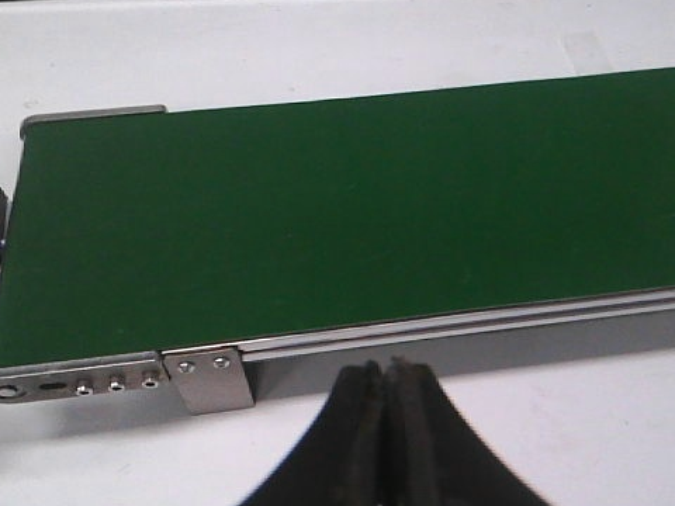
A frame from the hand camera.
Which one is farther, camera-wise: the spot at pixel (671, 4) or the spot at pixel (393, 117)? the spot at pixel (671, 4)
Which one is farther, camera-wise: the spot at pixel (383, 383) or the spot at pixel (203, 288)? the spot at pixel (203, 288)
Which one is farther, camera-wise: the spot at pixel (283, 122) or the spot at pixel (9, 142)? the spot at pixel (9, 142)
Estimate how far from the lens the spot at pixel (456, 151) is. In cm, please. 38.1 cm
If you stretched a string from the spot at pixel (456, 151) straight to the spot at pixel (283, 122), how long would it be (cm)? 9.9 cm
